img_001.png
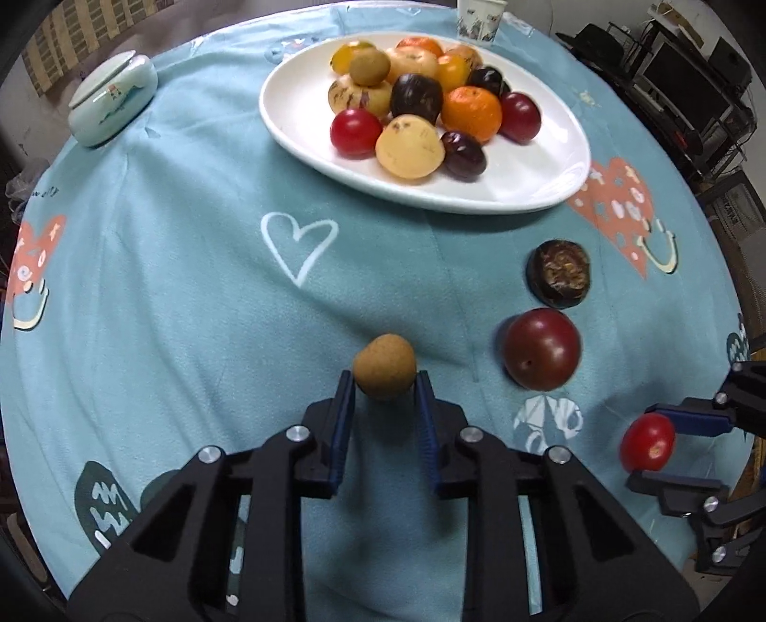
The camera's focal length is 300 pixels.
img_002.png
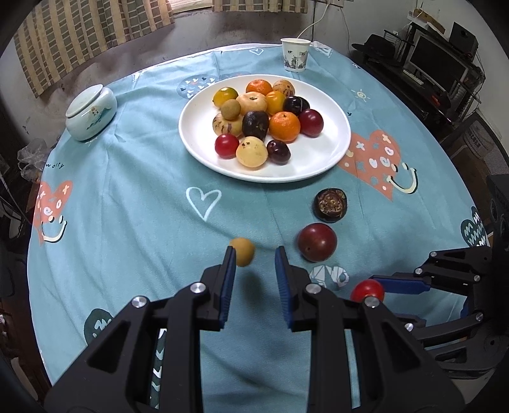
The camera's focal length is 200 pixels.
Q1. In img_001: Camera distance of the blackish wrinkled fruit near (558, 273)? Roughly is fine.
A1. About 14 centimeters

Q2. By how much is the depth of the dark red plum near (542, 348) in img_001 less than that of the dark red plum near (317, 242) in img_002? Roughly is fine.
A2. 6 centimeters

